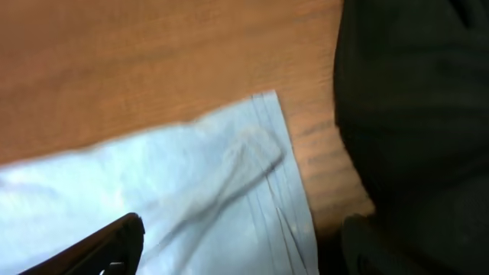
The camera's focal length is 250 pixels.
To aim at the black garment at pixel (413, 114), where should the TCP go, across and up or down? Answer in a sentence.
The sideways and vertical offset from the gripper's axis to the black garment at pixel (413, 114) is 9.6 centimeters to the right and 2.5 centimeters up.
How deep is the black garment at pixel (413, 114) relative to the fingertips, in the gripper's pointing direction? Answer in a sentence.
In the pointing direction, the distance still to close between the jaws and the black garment at pixel (413, 114) is 5.9 centimeters.
